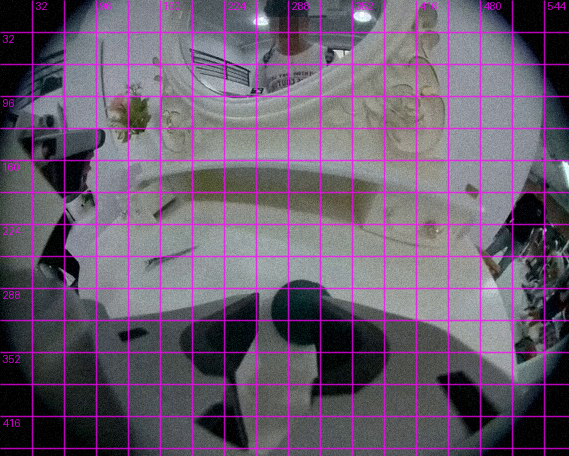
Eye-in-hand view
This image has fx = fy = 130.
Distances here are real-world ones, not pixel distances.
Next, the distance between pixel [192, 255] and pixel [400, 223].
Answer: Around 28.1 centimeters.
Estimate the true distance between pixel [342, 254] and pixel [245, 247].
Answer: Around 12.1 centimeters.
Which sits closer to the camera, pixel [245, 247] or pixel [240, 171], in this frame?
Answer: Pixel [245, 247].
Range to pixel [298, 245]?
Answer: Around 16.7 centimeters.
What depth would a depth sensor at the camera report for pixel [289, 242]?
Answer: Around 17.0 centimeters.
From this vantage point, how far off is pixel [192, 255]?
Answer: Around 15.8 centimeters.
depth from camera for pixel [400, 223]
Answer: Around 14.6 centimeters.
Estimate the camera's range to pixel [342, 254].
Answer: Around 15.3 centimeters.
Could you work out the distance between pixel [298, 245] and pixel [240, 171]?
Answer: Around 22.7 centimeters.
